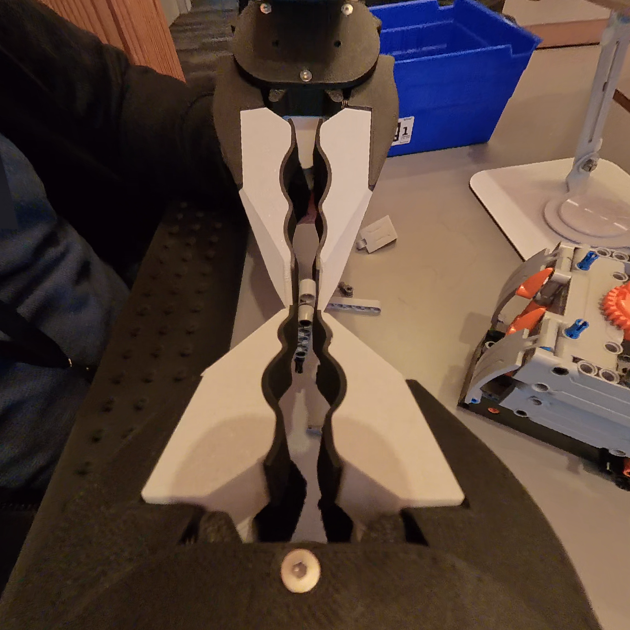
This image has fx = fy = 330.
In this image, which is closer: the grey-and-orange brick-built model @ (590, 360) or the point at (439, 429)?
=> The point at (439, 429)
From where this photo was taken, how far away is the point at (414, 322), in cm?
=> 28.2 cm
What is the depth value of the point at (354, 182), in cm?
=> 16.4 cm
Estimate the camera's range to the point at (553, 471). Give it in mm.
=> 203 mm
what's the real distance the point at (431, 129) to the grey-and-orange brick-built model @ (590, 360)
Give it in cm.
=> 37.6 cm
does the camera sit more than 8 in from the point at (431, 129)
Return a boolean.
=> True
